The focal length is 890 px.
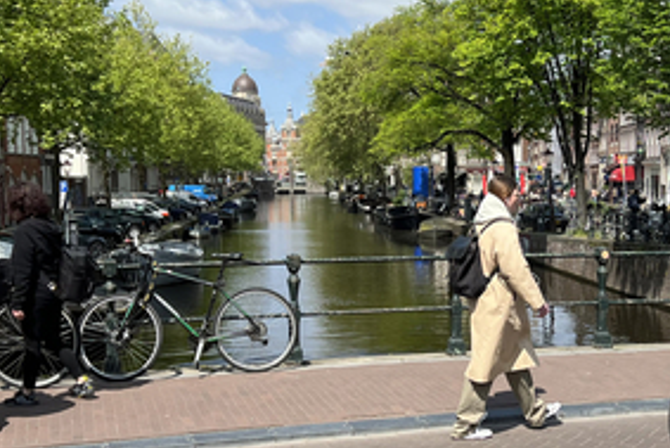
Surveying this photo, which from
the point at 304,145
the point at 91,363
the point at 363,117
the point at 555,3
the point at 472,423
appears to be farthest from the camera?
the point at 304,145

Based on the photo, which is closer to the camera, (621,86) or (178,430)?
(178,430)

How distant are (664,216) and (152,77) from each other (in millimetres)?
25939

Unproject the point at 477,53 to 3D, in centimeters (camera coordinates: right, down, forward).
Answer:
(443, -528, 2719)

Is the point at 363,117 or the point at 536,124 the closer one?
the point at 536,124

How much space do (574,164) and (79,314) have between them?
24.1 m

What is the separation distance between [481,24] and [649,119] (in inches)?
342

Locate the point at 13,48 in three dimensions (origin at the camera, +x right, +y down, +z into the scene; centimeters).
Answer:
(-743, -409, 2193)

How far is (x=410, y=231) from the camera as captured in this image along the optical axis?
149 ft

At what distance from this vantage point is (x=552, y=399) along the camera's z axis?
703 centimetres

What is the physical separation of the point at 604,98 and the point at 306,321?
1484cm

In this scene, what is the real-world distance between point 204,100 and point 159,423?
51.6 m

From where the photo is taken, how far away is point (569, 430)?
6.29 m

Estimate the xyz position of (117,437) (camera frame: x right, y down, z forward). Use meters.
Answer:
(-1.48, 1.48, 6.35)

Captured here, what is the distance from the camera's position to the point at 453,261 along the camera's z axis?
6.19 m

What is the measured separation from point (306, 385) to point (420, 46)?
1085 inches

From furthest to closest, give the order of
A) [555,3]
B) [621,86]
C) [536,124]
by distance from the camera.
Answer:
[536,124] > [555,3] > [621,86]

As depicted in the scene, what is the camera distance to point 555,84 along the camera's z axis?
28955mm

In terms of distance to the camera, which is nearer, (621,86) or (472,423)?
(472,423)

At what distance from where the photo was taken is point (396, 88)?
117 ft

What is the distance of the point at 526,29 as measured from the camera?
86.8 feet

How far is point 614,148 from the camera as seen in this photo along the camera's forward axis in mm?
71380

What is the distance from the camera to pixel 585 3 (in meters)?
25.3
